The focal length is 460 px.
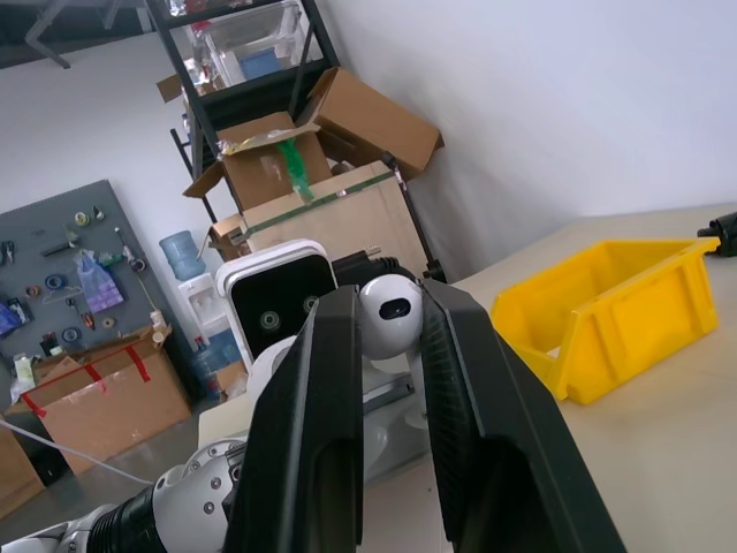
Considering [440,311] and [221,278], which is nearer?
[440,311]

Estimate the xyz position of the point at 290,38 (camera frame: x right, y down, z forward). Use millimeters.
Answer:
(-219, -756, 1445)

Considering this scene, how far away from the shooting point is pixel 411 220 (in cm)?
125.3

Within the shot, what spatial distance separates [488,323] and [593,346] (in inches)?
12.81

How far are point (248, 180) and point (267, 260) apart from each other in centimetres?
112.3

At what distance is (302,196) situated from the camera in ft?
4.038

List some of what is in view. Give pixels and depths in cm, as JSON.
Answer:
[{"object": "small white earbud", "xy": [392, 313], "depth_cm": 9.4}]

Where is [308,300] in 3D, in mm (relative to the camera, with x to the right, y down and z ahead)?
(-22, 11, 194)

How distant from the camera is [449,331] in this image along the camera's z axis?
0.243 ft

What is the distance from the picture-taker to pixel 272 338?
0.635 ft

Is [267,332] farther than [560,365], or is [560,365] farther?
[560,365]

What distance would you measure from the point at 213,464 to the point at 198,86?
1.440 metres

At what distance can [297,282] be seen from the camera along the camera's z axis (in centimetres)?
19.2

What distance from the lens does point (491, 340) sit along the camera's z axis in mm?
71

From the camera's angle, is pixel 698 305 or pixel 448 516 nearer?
pixel 448 516

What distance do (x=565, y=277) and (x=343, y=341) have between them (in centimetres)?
45.5

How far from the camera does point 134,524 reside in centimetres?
24.4

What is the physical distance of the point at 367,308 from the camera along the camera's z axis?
93 millimetres
